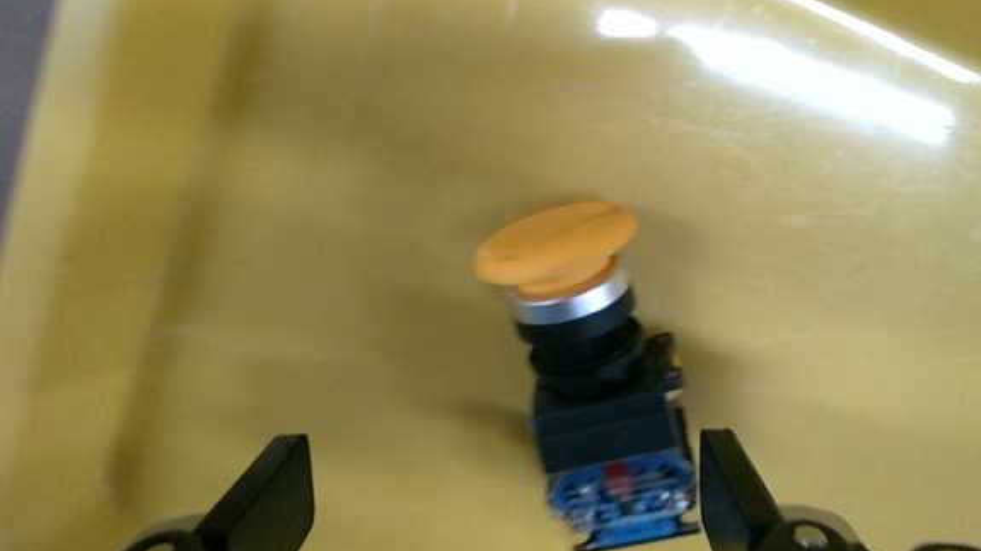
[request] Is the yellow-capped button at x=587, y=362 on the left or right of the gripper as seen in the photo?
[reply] right
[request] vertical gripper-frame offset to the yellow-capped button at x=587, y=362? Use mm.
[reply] up by 25 mm
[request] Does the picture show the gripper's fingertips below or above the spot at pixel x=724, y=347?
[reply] below
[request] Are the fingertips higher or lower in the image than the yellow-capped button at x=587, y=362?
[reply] lower
